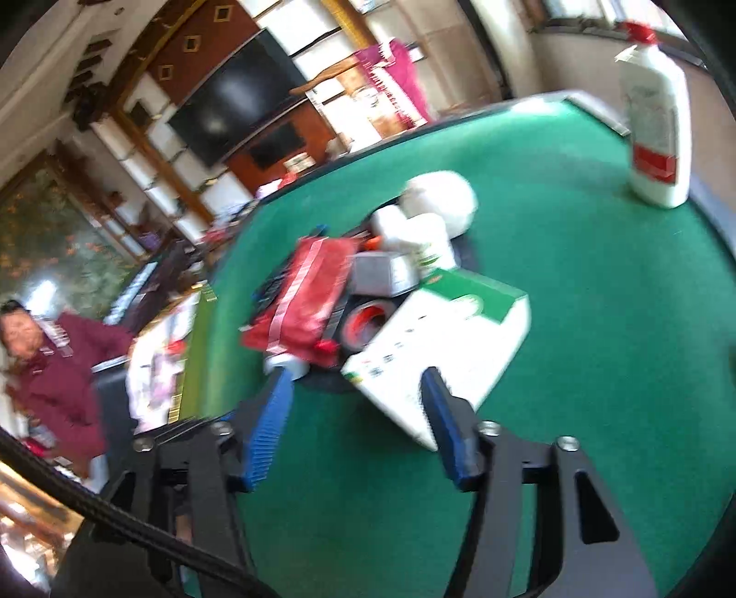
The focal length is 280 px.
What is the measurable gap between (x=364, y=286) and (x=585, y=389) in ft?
0.592

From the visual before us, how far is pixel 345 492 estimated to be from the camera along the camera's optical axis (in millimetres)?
159

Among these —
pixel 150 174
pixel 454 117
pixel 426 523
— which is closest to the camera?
pixel 426 523

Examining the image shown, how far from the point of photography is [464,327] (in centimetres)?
14.7

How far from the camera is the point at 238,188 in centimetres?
225.5

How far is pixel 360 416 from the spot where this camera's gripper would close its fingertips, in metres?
0.078

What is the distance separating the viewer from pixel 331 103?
5.367 ft

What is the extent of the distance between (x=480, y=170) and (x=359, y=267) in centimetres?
22.0

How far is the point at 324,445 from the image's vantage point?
192 millimetres

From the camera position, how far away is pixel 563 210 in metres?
0.199

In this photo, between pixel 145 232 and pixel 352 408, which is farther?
pixel 145 232

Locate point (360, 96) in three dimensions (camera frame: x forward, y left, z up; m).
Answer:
(0.862, -0.031, 0.779)

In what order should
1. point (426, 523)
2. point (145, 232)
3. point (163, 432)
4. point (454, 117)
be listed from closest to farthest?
point (426, 523) → point (163, 432) → point (454, 117) → point (145, 232)

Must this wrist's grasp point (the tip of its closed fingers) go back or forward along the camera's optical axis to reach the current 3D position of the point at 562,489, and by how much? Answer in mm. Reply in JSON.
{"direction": "back", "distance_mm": 83}

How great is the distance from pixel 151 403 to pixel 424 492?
390 millimetres

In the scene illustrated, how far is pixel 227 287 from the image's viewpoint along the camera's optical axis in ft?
1.541

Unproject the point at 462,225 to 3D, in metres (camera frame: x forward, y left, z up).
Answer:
(0.224, -0.095, 0.066)

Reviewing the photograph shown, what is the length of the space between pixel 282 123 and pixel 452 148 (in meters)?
1.902

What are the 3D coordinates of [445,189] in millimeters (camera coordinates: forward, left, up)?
(208, -76, 92)

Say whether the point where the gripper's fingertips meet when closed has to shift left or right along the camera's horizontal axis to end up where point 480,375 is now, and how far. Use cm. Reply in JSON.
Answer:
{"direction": "right", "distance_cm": 6.6}

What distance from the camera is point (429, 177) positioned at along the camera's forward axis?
0.718 ft

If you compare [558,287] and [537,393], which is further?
[558,287]

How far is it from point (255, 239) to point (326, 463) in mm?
475

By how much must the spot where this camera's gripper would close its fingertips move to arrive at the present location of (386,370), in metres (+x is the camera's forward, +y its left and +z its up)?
(0.022, -0.017, 0.000)

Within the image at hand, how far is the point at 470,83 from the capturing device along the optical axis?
51.09 inches

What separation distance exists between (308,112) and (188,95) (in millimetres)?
990

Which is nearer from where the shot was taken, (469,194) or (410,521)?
(410,521)
